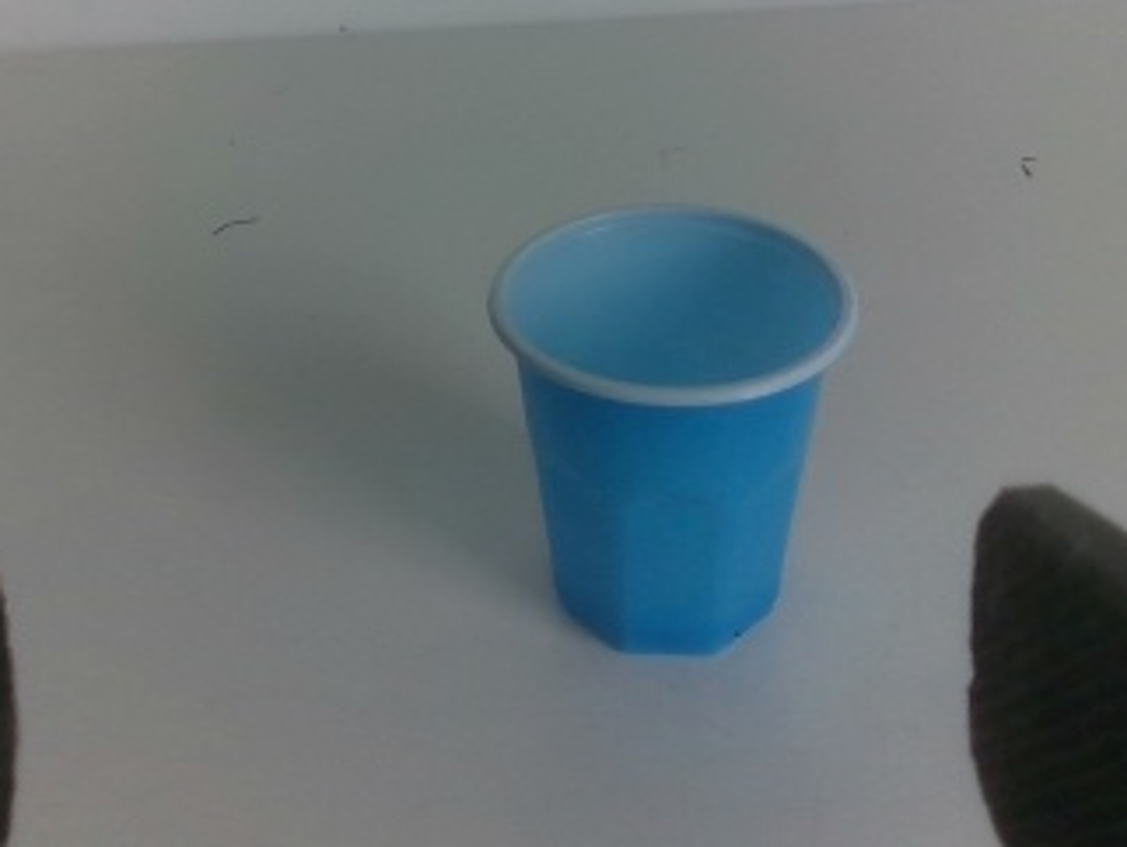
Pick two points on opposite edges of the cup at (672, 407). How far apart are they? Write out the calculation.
Actual span ≈ 9.7 cm
Opposite edges: (672, 208), (672, 652)
Apparent span = 652 − 208 = 444 px
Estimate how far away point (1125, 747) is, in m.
0.096
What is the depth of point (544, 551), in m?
0.374
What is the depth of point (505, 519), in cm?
38.5
